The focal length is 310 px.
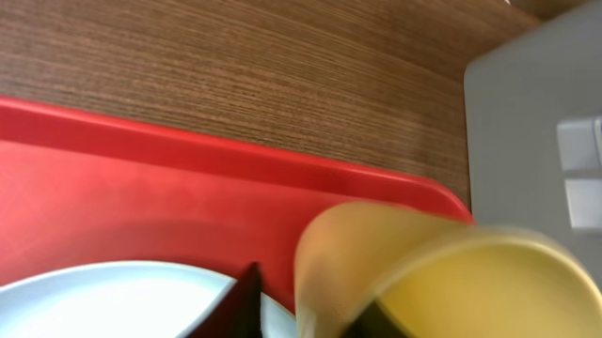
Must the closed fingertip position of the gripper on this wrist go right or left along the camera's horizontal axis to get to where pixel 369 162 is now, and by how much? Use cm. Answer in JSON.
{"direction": "right", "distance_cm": 4.0}

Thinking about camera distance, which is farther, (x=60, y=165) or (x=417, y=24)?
(x=417, y=24)

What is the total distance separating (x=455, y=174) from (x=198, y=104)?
16.5 cm

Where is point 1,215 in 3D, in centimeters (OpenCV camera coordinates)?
(-11.3, 1.7, 11.3)

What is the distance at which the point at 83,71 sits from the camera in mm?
136

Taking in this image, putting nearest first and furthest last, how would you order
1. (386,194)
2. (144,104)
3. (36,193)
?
(36,193), (144,104), (386,194)

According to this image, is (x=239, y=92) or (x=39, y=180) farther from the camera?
(x=239, y=92)

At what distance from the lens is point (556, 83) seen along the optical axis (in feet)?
0.533

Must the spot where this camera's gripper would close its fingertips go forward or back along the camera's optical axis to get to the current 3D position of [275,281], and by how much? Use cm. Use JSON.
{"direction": "forward", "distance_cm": 4.8}

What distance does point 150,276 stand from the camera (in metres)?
0.115

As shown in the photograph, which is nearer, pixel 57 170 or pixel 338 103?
pixel 57 170

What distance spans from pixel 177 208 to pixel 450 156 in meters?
0.170

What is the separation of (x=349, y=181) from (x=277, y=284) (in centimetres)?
6.2

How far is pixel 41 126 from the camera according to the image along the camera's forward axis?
11.6cm

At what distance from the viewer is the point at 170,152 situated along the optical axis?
13.3 cm

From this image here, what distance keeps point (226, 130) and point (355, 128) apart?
0.075m

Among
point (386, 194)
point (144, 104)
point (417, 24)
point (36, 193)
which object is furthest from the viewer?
point (417, 24)

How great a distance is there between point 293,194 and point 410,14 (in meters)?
0.161

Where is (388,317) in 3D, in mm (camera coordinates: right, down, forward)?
(18, 30, 62)

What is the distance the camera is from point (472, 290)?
0.086 metres

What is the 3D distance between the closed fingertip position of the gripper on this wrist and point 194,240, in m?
0.061

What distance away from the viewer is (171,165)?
13.7cm

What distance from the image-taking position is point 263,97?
6.47 inches

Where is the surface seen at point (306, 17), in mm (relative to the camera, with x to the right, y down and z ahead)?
(3, -93, 185)

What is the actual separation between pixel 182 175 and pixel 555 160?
187mm

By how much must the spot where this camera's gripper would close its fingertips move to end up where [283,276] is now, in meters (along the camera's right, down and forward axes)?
(-0.008, 0.017, 0.050)

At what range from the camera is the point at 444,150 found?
20.1 centimetres
